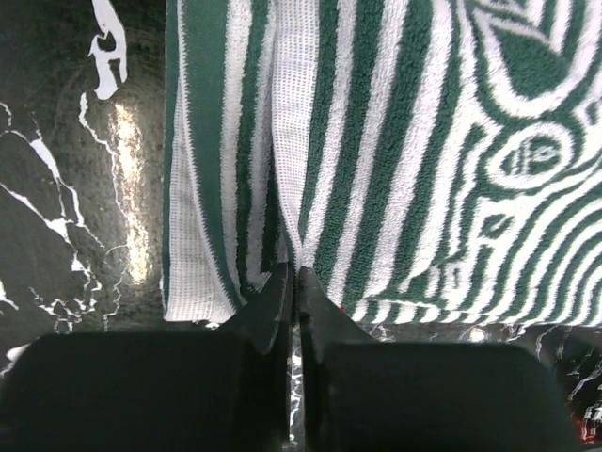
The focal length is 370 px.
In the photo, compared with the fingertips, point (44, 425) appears lower.
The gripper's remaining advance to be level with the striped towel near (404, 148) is 40 millimetres.
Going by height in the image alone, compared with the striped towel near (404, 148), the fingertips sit lower.
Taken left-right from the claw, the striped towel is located 43 millimetres right.
